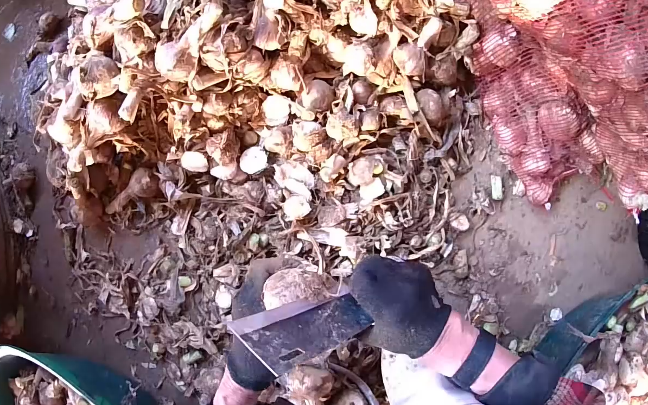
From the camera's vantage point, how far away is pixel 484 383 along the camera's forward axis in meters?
0.257

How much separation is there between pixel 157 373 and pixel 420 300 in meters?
0.510

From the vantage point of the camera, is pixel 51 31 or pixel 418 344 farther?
pixel 51 31

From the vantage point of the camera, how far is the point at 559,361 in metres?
0.379

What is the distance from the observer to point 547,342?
1.576 ft

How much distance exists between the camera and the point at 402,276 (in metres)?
0.277

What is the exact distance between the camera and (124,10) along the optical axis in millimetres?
281

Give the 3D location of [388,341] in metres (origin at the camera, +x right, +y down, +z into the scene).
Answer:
(0.059, 0.121, 0.273)

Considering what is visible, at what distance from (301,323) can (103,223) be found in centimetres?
43.4

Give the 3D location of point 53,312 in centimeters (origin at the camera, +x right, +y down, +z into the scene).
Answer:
(-54.2, 22.8, 48.7)

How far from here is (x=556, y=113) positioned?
37.1 cm

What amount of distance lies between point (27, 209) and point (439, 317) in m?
0.725

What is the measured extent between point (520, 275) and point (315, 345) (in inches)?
18.02

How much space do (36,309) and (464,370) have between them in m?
0.773

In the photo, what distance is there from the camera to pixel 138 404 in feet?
1.430

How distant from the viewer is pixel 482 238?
49.8 centimetres

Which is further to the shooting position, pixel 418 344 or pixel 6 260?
pixel 6 260

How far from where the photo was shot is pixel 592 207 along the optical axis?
1.645 ft

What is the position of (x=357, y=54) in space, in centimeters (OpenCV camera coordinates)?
(4.6, -18.7, 39.4)

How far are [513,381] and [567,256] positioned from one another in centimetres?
39.8
